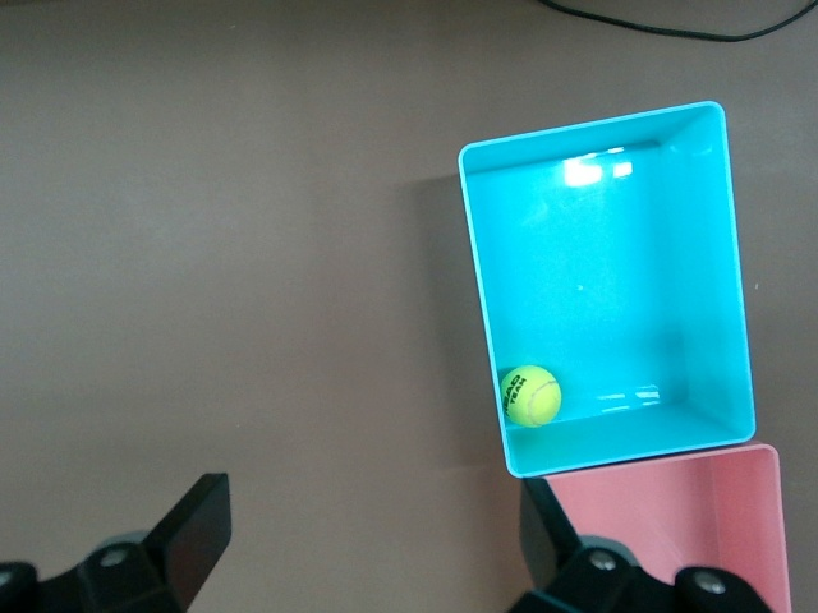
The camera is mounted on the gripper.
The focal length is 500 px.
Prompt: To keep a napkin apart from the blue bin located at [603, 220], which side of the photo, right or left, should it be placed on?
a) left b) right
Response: a)

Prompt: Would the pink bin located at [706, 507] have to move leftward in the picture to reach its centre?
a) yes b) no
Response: a)

